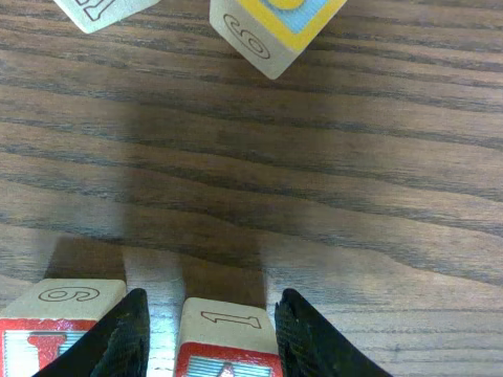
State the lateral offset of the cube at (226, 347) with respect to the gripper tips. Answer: Approximately 5 mm to the right.
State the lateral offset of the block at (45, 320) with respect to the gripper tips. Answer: Approximately 41 mm to the left.
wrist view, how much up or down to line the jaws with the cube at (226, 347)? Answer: Approximately 5 mm down.
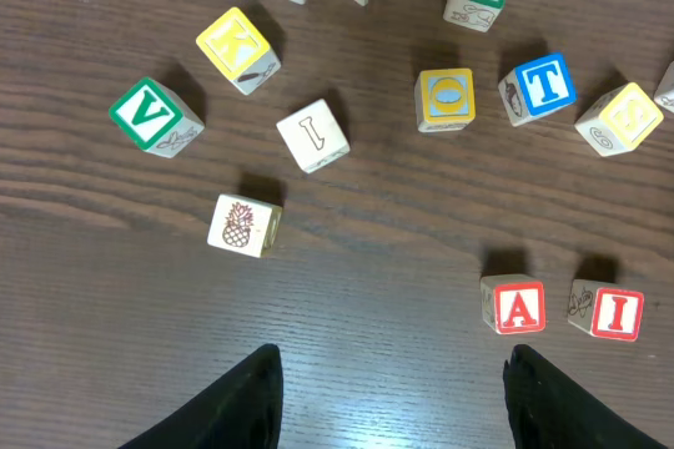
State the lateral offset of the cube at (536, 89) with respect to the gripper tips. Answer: Approximately 83 mm to the right.
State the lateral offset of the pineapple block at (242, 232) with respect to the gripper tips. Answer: Approximately 82 mm to the left.
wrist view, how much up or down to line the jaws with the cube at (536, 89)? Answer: Approximately 40 mm up.
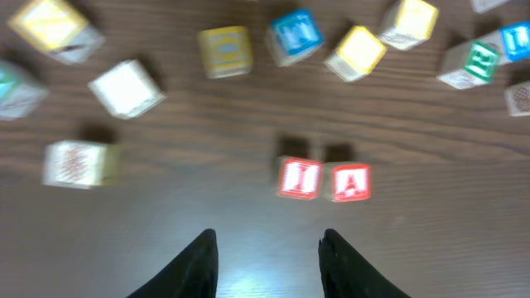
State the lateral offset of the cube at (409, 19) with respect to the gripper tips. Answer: Approximately 120 mm to the right.
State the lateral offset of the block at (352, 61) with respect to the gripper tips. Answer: Approximately 70 mm to the right.
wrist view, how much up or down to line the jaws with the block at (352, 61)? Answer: Approximately 40 mm up.
